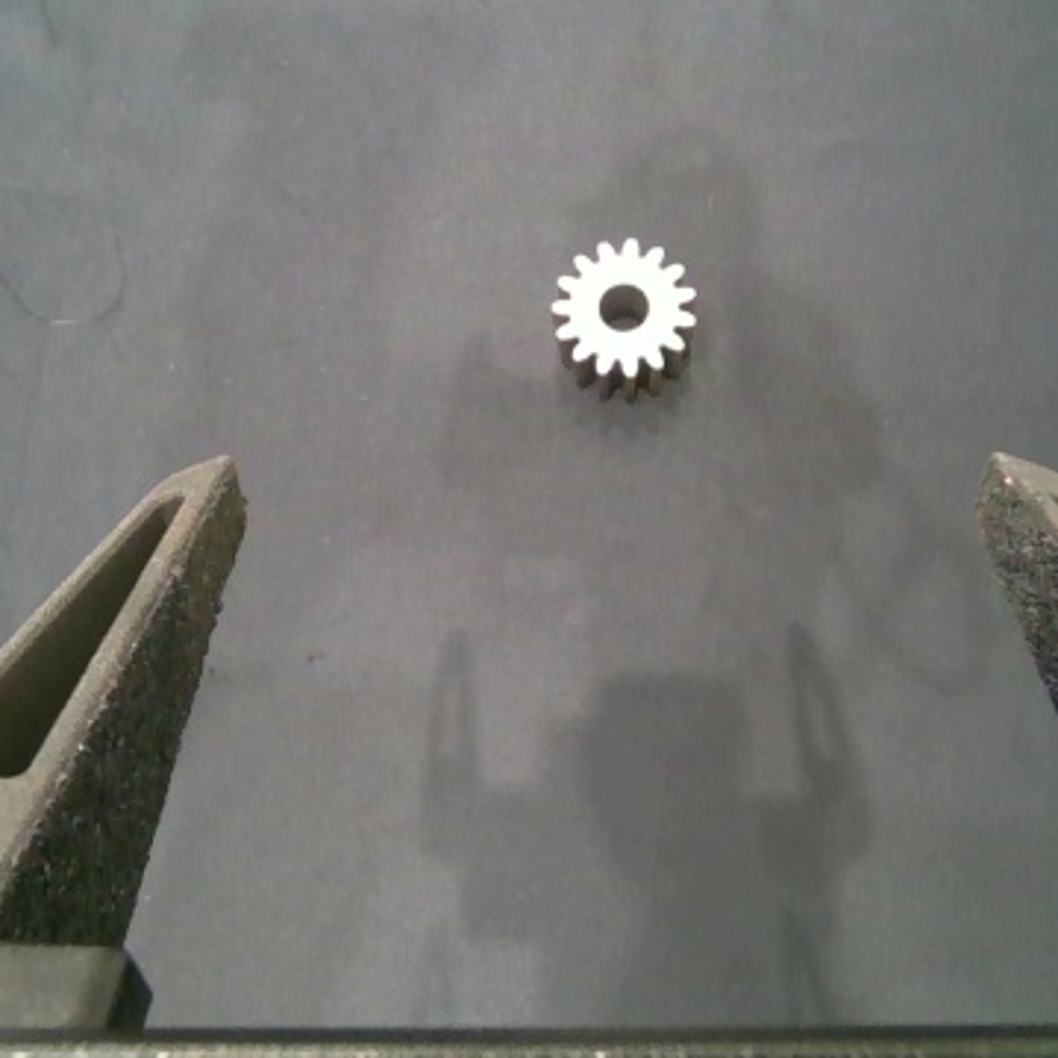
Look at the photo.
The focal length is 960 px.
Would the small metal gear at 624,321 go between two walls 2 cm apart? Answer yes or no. no
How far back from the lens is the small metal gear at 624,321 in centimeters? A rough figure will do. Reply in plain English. The camera is 29 cm from the small metal gear at 624,321.
